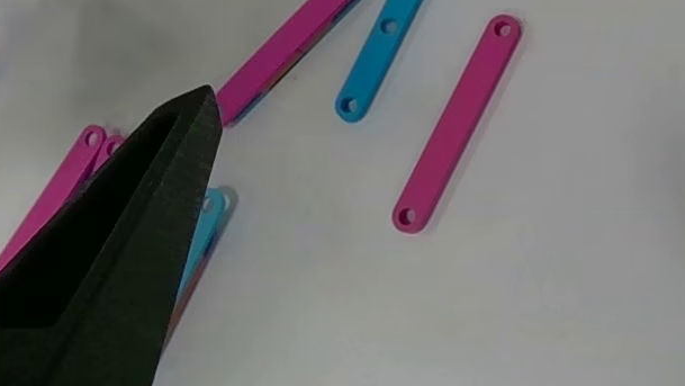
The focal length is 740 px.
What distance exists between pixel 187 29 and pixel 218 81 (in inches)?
1.90

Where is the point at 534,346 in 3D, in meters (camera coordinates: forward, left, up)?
(0.353, -0.094, -0.074)

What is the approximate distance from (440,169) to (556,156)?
0.061 meters

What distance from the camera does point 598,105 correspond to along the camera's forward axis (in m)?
0.361

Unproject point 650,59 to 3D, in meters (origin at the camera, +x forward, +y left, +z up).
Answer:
(0.353, -0.158, 0.068)

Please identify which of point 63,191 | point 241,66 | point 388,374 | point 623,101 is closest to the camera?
point 623,101

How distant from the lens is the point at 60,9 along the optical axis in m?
0.542

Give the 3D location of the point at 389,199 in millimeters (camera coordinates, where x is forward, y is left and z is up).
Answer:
(402, -27, -3)

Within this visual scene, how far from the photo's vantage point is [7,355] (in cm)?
9.0

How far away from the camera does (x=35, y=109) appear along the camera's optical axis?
0.531 m

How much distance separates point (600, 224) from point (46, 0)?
1.384 feet

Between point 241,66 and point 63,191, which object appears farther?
point 63,191

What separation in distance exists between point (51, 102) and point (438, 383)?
0.330 meters

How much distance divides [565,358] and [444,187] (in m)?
0.106

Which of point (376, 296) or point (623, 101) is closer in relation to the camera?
point (623, 101)

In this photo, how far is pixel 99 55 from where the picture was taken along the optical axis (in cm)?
51.6

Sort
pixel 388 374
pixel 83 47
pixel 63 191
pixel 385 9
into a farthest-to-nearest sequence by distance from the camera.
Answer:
pixel 83 47 > pixel 63 191 > pixel 385 9 > pixel 388 374

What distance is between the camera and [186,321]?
1.453 feet

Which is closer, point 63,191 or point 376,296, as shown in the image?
point 376,296

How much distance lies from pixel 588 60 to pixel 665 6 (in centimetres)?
4.8

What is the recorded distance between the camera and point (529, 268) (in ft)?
1.186

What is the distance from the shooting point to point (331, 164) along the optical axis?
42.2 cm

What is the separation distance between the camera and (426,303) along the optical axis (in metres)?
0.381
